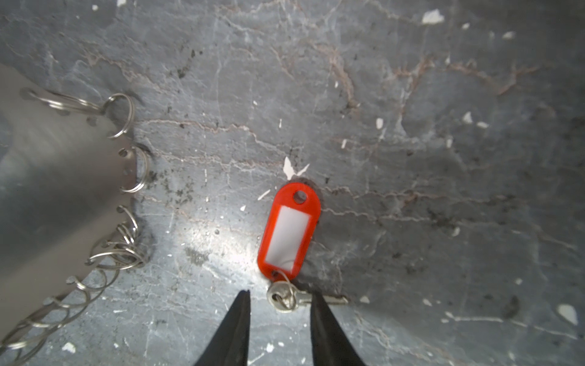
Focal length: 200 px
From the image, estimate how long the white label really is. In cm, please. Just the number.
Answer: 3.0
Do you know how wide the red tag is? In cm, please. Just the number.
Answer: 2.2
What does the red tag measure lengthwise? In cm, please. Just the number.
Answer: 4.9
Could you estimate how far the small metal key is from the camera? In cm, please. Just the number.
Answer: 10.5
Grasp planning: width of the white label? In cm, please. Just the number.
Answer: 1.4
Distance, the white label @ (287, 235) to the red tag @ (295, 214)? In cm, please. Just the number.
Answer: 1.1
